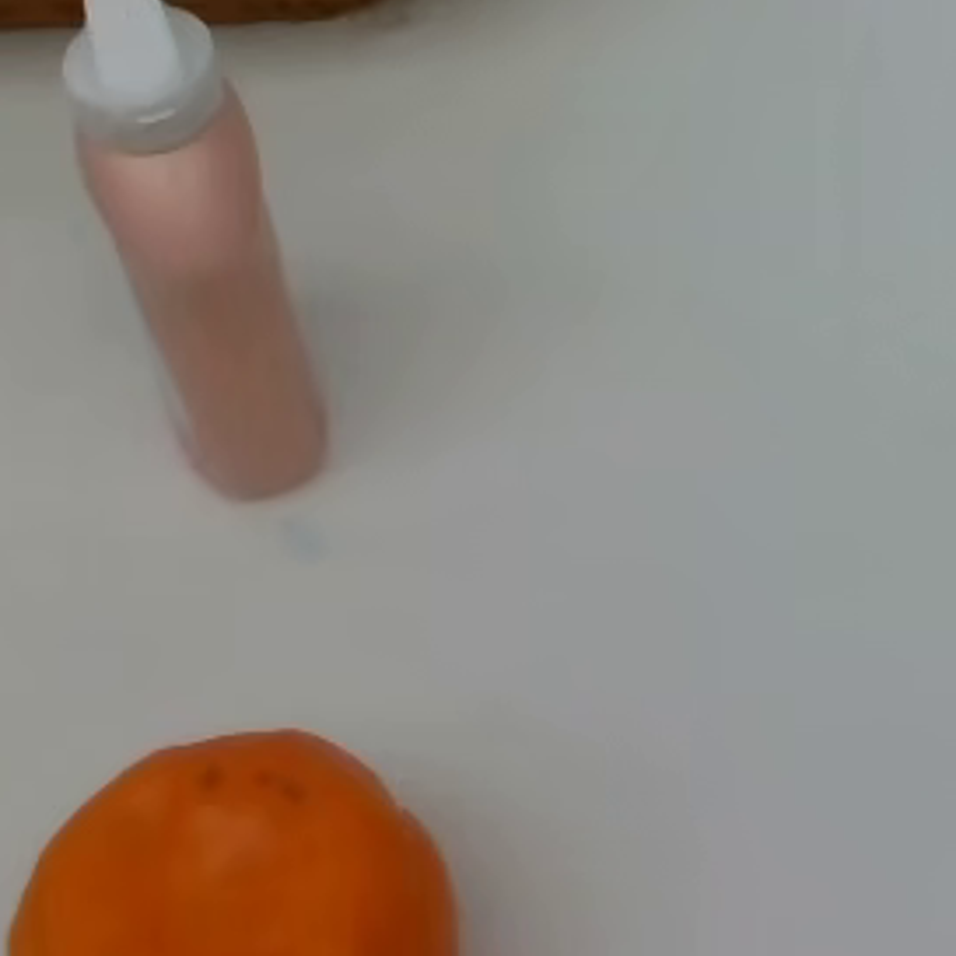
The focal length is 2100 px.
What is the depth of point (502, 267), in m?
0.490
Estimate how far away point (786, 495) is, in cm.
44.3
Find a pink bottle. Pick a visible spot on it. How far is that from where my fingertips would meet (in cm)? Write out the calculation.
Where the fingertips would meet: pixel (646, 744), depth ≈ 12.0 cm
Pink bottle: pixel (204, 260), depth ≈ 37.8 cm
Ahead = object depth - fingertip depth = 37.8 - 12.0 = 25.8 cm
Right of the fingertips ≈ -6.9 cm
Down from the fingertips ≈ -2.0 cm
Straight-line distance = √(ahead² + right² + down²) = √(25.8² + (-6.9)² + (-2.0)²) = 26.8 cm
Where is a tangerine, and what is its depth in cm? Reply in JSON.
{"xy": [239, 891], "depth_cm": 33.8}
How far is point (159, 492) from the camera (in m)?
0.454
